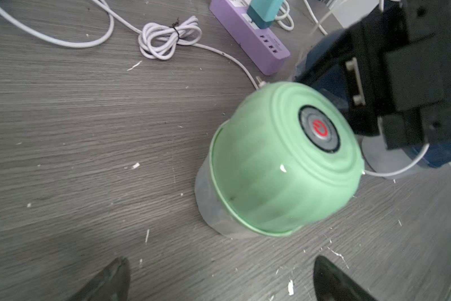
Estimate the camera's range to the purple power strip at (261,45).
287 mm
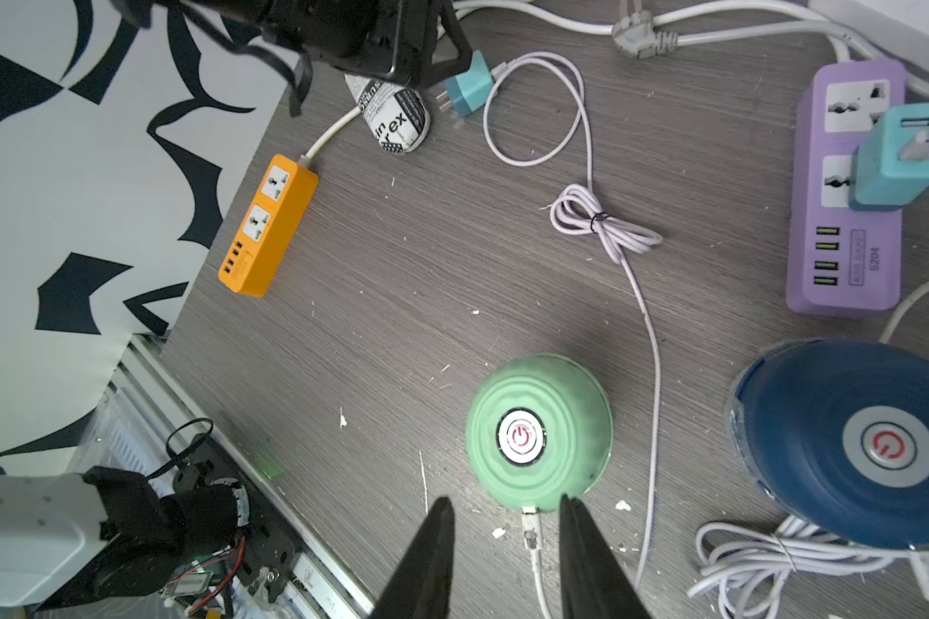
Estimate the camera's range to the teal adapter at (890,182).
202 mm
